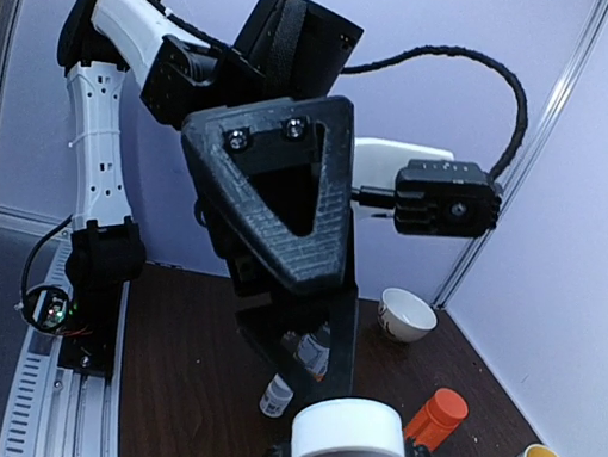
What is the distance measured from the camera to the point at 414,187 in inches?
7.14

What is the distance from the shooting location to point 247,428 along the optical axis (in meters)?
0.443

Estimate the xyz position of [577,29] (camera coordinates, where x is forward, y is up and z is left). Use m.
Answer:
(0.678, 0.455, -0.593)

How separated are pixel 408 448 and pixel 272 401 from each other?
0.415 meters

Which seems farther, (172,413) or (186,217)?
(186,217)

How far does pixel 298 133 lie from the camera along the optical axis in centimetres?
14.0

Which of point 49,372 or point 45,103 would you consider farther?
point 45,103

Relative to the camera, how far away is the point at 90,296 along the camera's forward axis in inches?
17.46

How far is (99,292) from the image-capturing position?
44.6cm

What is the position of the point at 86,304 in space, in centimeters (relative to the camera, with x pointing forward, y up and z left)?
(44.9, -9.1, 27.2)

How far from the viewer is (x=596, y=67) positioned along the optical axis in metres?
0.675

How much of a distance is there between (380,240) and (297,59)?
65.3 centimetres

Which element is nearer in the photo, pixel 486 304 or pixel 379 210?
pixel 379 210

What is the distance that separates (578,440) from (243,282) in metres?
0.723

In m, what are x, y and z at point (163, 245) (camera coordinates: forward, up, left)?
(0.685, -0.028, 0.247)

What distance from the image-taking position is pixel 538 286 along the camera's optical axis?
733 mm

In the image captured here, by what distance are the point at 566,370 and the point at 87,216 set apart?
2.676ft

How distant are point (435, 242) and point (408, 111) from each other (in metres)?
0.328

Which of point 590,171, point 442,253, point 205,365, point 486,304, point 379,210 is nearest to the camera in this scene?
point 379,210

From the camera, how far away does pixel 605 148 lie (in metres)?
0.645

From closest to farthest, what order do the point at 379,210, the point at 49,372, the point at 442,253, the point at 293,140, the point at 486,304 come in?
1. the point at 293,140
2. the point at 379,210
3. the point at 49,372
4. the point at 486,304
5. the point at 442,253

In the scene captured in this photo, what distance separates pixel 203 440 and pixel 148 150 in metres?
0.430

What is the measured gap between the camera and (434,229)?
190 millimetres
